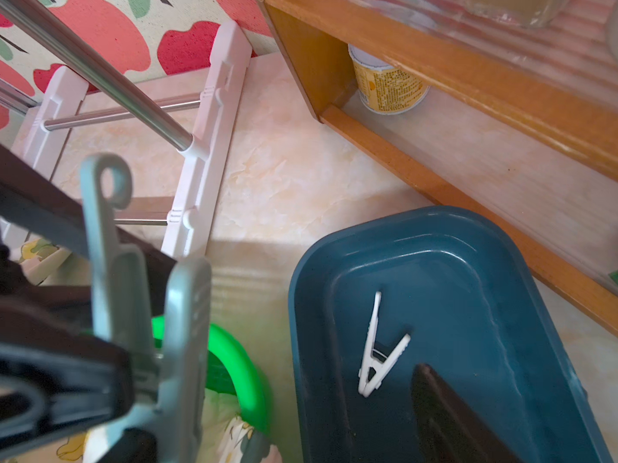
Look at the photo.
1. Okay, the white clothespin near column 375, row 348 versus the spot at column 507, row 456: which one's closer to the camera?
the spot at column 507, row 456
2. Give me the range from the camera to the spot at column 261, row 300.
12.3 in
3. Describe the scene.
A gripper at the left holds a pale clothespin above a light, marbled floor. A dark blue bin with a white peg inside sits beside a wooden shelf unit, and a bright green container holding fabric is at the lower left. A white rack with metal bars stands by a wall patterned with red fruit.
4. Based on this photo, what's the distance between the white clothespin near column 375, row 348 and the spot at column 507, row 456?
8.1 in
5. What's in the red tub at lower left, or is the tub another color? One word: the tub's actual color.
Green
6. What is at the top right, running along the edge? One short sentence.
It is a wooden shelf unit.
